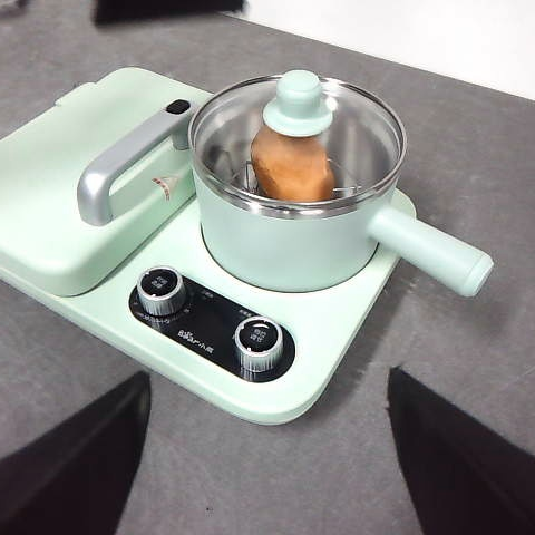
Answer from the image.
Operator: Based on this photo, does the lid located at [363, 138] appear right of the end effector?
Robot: Yes
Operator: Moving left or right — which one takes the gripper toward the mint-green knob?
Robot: Right
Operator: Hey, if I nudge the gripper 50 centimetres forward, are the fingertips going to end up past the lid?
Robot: Yes
